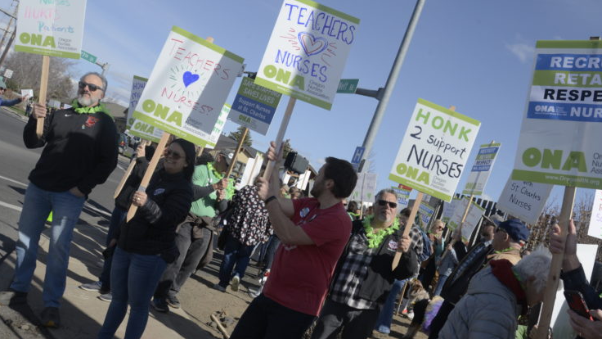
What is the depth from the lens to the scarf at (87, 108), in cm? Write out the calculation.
Edge pixels: (71, 107), (104, 108)
True size across the view: about 25.5 cm
Size in pixels = sqrt((104 - 71)^2 + (108 - 107)^2) = 33 px
Focal length: about 560 px
Distance = focal length * true size / size in pixels = 560 * 25.5 / 33 = 432.7 cm
